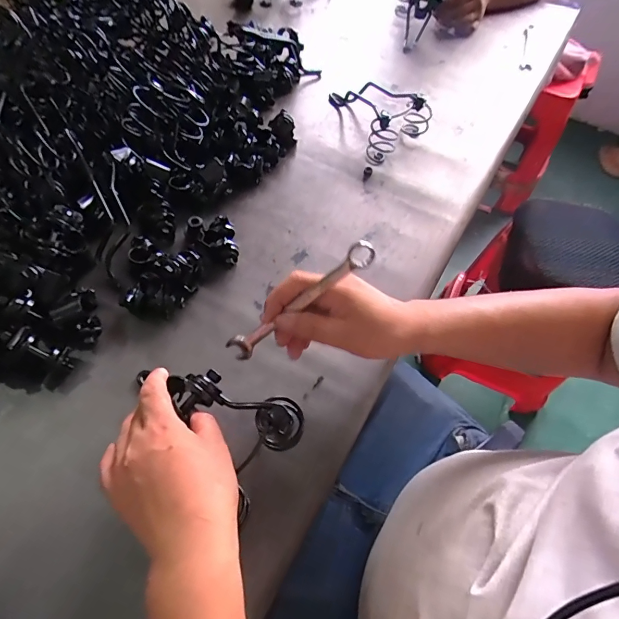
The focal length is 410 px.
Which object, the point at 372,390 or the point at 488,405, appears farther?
the point at 488,405

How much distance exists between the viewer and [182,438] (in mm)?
302

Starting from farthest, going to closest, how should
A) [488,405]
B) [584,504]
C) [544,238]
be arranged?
[488,405], [544,238], [584,504]

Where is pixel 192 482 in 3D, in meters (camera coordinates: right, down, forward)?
(-0.081, 0.120, 0.282)

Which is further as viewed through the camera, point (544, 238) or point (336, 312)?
point (544, 238)

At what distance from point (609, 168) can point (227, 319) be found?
78.05 inches

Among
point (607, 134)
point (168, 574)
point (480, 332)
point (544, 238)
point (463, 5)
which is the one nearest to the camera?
point (168, 574)

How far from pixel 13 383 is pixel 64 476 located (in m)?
0.117

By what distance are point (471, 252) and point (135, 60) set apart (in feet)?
4.112

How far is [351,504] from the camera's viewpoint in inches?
19.12

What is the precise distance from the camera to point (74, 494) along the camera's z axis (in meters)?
0.373

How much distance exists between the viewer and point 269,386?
44.4cm

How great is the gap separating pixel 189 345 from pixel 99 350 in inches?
3.80

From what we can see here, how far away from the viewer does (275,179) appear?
0.600 metres

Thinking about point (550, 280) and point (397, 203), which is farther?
point (550, 280)

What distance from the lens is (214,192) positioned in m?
0.558

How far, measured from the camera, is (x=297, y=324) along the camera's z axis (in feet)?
1.126

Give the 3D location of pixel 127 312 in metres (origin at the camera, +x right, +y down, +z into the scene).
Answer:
(-0.210, 0.004, 0.466)

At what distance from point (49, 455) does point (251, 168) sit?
41.8 centimetres

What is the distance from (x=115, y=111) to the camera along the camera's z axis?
528 mm

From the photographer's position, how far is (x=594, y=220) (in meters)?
0.957

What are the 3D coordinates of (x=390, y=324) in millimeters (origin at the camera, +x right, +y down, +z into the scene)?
(69, 13, 347)

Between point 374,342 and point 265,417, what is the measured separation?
117 mm
